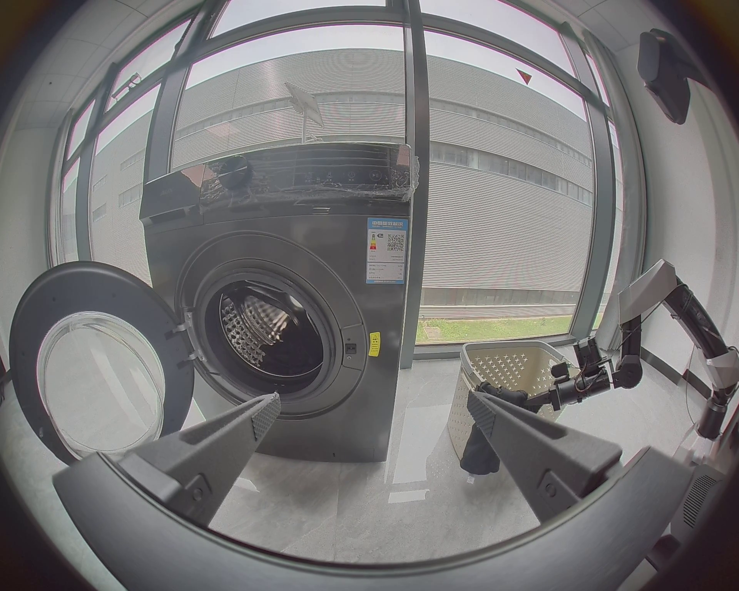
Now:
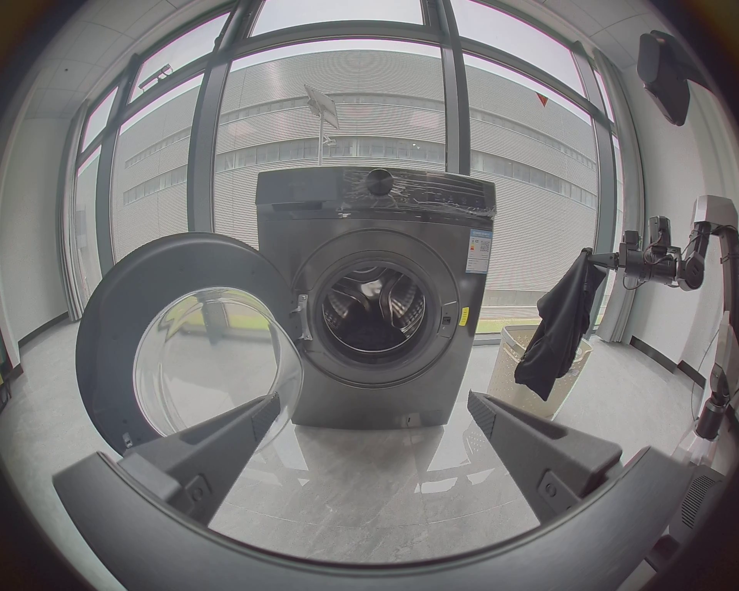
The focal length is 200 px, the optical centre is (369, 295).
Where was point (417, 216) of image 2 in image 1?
[283, 209]
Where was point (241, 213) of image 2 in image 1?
hidden
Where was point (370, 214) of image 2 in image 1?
[230, 214]
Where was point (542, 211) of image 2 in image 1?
[526, 202]
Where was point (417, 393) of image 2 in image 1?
[335, 429]
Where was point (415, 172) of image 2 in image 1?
[280, 150]
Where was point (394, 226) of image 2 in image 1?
[258, 226]
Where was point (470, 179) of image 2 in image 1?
[365, 146]
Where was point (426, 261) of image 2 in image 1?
[306, 269]
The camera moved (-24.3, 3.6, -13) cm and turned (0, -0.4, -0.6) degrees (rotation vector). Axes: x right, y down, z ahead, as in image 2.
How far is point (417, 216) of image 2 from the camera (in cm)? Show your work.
Same point in image 1: (283, 209)
Lens distortion: too large to triangulate
Estimated depth ≈ 42.7 cm
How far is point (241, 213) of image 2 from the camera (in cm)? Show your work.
Same point in image 1: hidden, so can't triangulate
Estimated depth ≈ 99.9 cm
